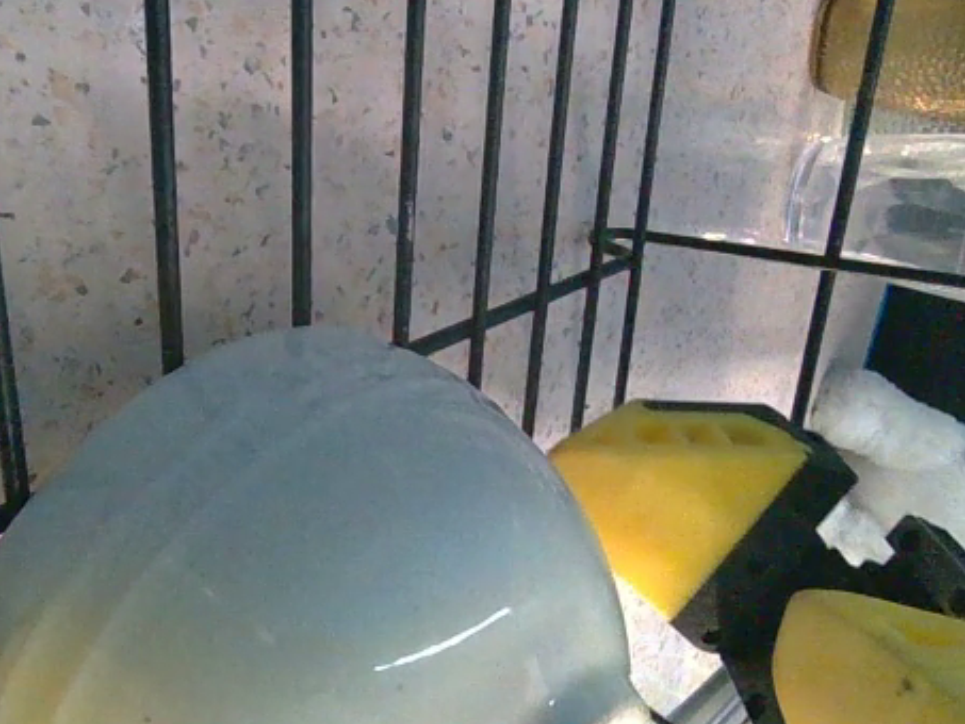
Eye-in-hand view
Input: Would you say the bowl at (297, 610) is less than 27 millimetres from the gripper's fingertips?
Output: yes
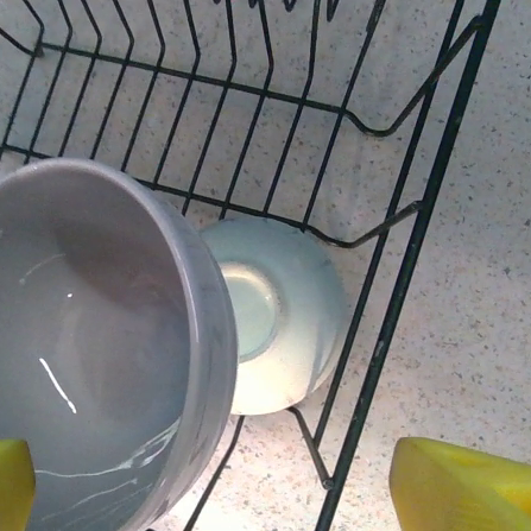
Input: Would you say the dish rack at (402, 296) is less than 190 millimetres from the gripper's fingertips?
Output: yes
